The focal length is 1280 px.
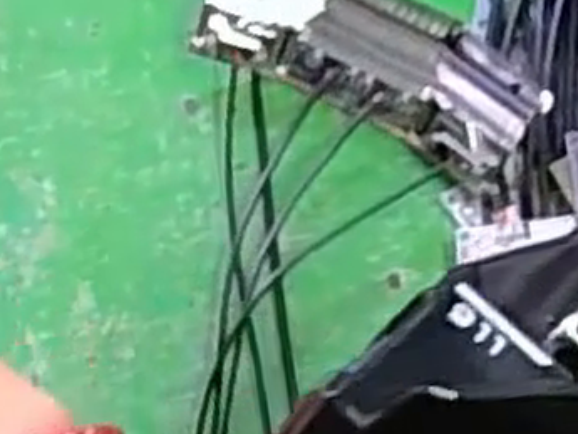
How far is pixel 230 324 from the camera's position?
1.135 ft

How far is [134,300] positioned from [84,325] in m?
0.015

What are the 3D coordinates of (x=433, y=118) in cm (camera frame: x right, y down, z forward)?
(4.1, -2.8, 37.0)

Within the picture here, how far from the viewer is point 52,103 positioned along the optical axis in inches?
14.55

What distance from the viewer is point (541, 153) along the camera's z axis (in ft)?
1.184

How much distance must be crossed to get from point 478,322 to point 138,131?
155 millimetres

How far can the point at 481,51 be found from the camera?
1.215ft

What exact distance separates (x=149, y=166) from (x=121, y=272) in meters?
0.033

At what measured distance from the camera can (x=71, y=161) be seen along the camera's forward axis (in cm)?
36.4

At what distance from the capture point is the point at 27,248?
354 mm

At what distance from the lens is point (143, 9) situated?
1.258ft

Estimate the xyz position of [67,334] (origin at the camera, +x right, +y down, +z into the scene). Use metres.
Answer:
(-0.060, 0.032, 0.347)

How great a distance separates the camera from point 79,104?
370 mm

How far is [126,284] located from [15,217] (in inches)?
1.46

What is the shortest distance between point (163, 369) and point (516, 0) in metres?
0.153

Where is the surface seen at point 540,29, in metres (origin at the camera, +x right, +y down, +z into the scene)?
(0.075, -0.056, 0.389)

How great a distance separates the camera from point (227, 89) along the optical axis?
376 millimetres

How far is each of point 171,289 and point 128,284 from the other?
0.040ft
